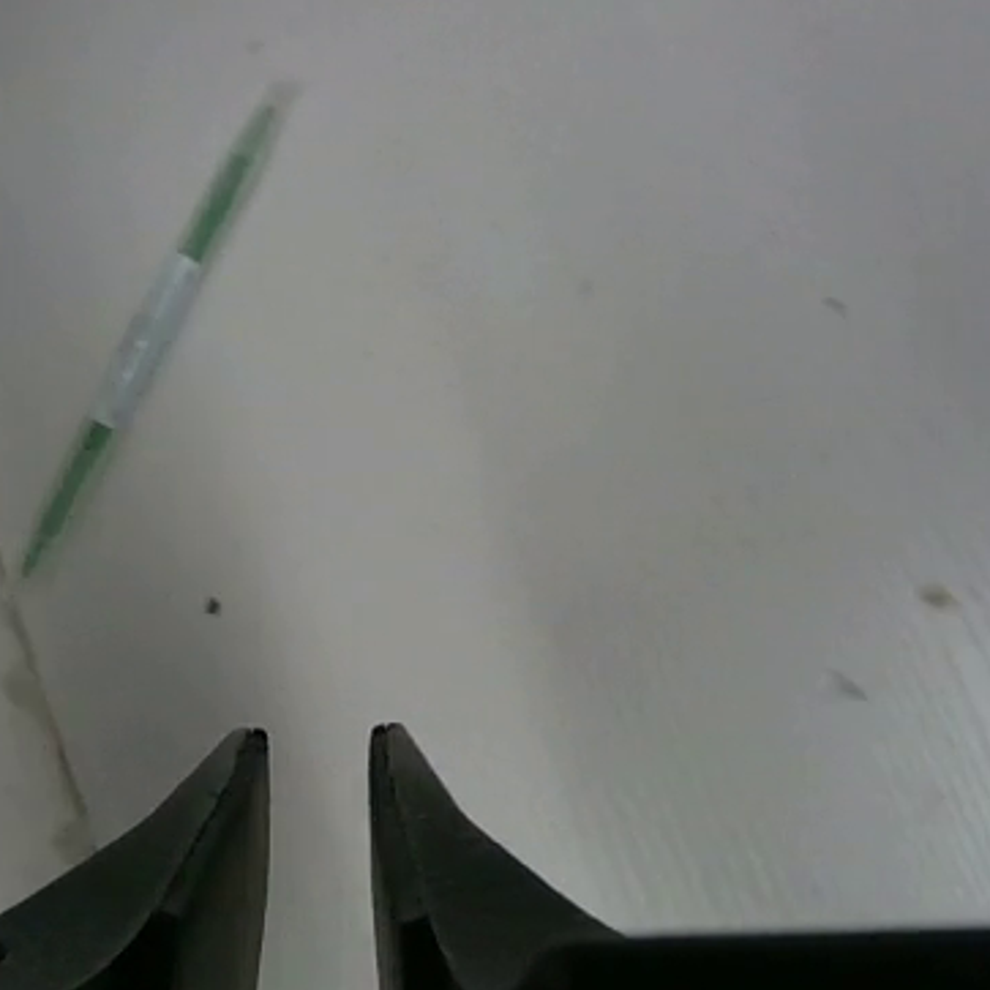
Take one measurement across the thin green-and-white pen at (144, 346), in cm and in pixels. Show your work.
Real size ~ 14.2 cm
Endpoints: (22, 573), (277, 103)
Size in pixels = sqrt((277 - 22)**2 + (573 - 103)**2) = 535 px
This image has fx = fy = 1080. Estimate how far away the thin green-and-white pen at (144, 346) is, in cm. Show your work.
Distance from the camera = focal length * real size / size in pixels = 1080 * 14.2 / 535 = 28.7 cm
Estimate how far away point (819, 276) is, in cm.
24.6
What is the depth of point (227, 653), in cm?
27.2
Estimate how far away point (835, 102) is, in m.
0.249
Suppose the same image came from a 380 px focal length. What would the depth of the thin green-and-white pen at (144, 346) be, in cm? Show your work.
Distance from the camera = focal length * real size / size in pixels = 380 * 14.2 / 535 = 10.1 cm
